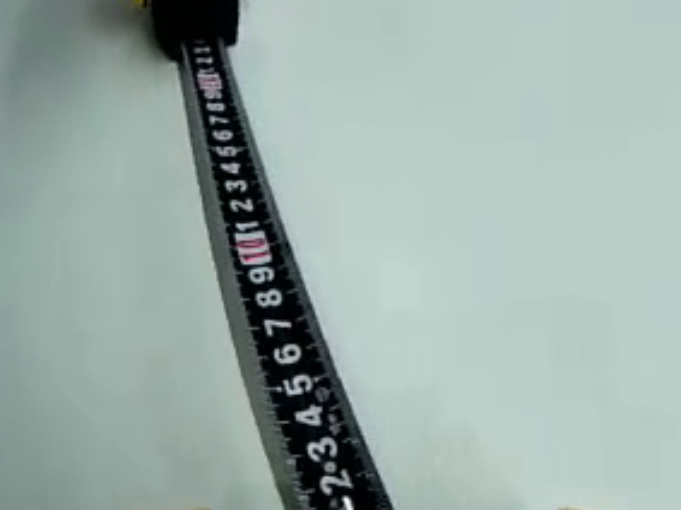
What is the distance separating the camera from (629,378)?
150 millimetres

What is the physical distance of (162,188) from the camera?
197 mm

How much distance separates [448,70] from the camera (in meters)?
0.238

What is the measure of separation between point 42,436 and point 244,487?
0.074 meters

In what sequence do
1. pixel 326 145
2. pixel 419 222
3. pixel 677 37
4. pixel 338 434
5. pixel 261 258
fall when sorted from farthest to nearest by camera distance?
pixel 677 37 → pixel 326 145 → pixel 419 222 → pixel 261 258 → pixel 338 434

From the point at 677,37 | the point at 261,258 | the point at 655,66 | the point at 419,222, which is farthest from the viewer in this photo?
the point at 677,37

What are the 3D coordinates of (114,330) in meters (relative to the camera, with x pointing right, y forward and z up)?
(-0.079, 0.164, -0.025)

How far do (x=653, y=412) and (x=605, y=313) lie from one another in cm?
4.0

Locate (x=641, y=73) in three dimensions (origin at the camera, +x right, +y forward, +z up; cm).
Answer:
(17.4, 24.8, 11.1)

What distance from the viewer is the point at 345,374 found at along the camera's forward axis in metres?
0.155

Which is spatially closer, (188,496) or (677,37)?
(188,496)

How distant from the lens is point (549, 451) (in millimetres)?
139

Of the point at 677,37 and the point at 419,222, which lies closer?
the point at 419,222

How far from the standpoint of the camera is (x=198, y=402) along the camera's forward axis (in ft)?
0.492

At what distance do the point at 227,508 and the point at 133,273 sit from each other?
0.297ft

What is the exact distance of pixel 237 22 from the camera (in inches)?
9.20

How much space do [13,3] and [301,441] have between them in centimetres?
41.2

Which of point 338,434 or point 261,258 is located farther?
point 261,258

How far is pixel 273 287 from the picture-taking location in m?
0.159

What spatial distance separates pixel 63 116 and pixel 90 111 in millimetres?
16

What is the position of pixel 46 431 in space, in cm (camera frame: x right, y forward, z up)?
(-10.0, 14.3, -5.7)

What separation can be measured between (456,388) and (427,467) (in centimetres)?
2.7

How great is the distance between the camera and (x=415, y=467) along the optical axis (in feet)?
0.453
